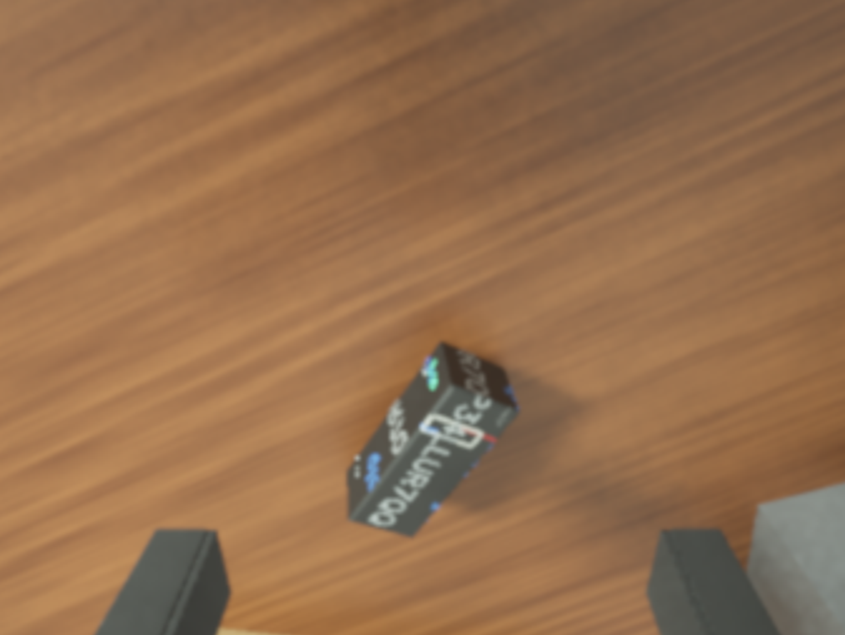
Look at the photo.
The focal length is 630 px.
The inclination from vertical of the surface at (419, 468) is 90°.
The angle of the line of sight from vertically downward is 34°.
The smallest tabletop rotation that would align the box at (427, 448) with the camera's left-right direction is 59°.
